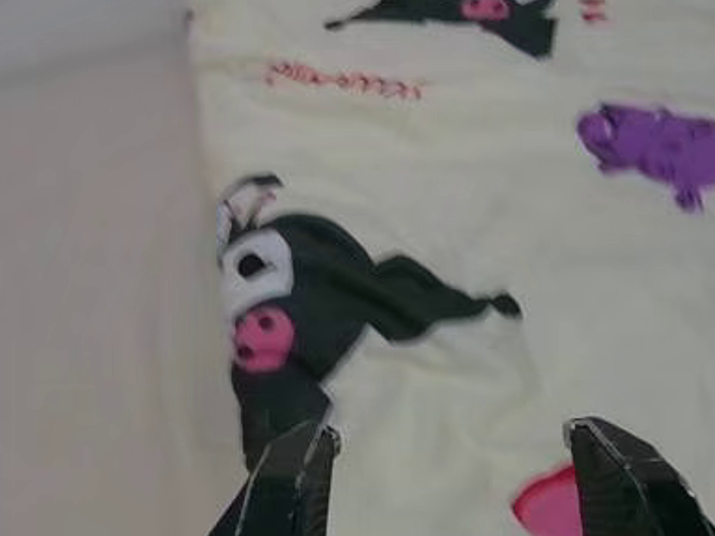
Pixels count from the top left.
Relative to the camera, the point at [684, 383] sits at a depth of 367 millimetres.
Checking the point at [605, 521] against the point at [316, 202], the farther from the camera turns out to be the point at [316, 202].
The distance from the camera to the point at [224, 269] is 492 millimetres.
From the point at [575, 430] to the point at [684, 383] it is 293 millimetres.
The actual distance between the point at [224, 269] and the point at [572, 109] is close to 279 millimetres.
